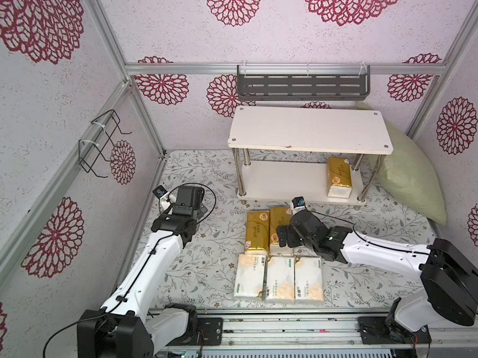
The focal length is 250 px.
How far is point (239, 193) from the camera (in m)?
0.999
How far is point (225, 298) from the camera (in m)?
0.819
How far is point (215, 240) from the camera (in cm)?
95.1
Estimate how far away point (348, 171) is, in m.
0.989
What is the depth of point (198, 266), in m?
0.887
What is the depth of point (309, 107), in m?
1.114
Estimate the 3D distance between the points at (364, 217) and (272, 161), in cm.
47.2
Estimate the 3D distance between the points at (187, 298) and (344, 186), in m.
0.655
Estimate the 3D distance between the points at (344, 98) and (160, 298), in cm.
94.0
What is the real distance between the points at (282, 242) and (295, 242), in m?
0.042
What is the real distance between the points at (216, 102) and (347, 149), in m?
0.609
